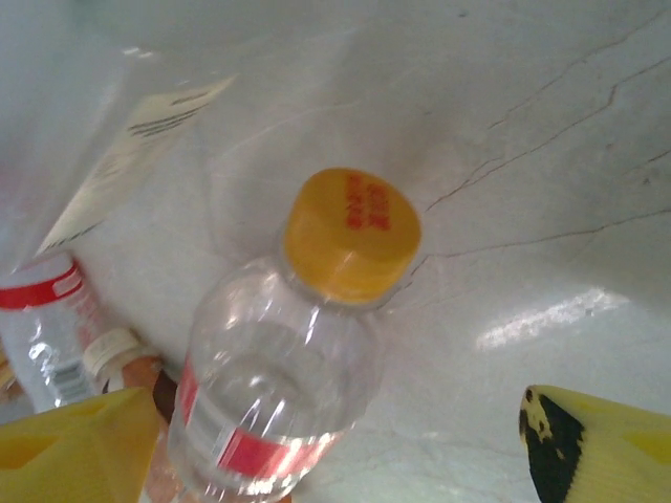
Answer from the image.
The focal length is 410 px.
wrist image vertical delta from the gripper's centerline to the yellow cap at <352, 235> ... Up 0.039 meters.
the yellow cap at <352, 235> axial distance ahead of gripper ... 0.008 meters.
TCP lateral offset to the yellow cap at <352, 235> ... Right 0.003 meters.
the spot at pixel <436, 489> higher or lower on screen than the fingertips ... Lower.
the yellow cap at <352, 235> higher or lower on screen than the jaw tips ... Higher.
